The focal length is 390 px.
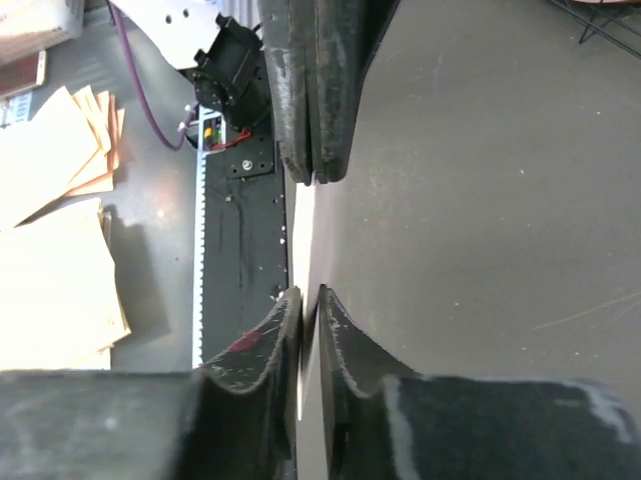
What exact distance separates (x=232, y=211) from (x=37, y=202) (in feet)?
1.05

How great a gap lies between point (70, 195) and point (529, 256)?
63.8 cm

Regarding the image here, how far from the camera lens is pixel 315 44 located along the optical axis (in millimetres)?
71

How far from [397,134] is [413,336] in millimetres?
249

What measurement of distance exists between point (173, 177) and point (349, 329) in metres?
0.53

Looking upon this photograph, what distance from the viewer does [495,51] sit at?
1.606 feet

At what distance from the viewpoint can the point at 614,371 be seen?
375 mm

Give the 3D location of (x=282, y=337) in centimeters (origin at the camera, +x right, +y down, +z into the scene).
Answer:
(-0.9, 2.3, 9.5)

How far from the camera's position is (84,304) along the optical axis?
499 mm

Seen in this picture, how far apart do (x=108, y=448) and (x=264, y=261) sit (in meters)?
0.47

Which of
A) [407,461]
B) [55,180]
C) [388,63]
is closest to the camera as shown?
[407,461]

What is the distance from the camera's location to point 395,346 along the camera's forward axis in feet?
1.41

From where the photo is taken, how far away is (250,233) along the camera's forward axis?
0.51 m

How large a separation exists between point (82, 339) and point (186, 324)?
133 millimetres

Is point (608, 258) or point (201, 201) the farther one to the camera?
point (201, 201)

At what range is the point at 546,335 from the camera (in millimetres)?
397

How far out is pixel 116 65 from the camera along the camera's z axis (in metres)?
0.66

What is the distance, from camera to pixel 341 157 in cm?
8.2

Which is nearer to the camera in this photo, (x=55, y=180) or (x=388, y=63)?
(x=388, y=63)

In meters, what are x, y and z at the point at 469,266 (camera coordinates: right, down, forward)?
(0.165, 0.026, 0.434)

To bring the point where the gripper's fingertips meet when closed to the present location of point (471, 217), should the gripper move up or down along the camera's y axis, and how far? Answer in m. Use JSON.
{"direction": "up", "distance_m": 0.050}

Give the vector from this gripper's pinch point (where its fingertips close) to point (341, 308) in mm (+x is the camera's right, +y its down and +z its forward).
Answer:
(10, 0, -29)

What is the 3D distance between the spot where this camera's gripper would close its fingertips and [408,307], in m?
0.31

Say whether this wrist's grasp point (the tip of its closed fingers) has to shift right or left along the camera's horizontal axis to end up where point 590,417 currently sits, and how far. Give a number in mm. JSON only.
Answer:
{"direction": "right", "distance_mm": 26}

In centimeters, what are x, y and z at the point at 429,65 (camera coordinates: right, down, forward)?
(14.2, -23.2, 50.9)

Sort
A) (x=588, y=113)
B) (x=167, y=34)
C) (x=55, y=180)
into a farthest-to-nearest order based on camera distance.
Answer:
(x=55, y=180)
(x=588, y=113)
(x=167, y=34)

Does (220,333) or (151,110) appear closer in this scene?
(220,333)
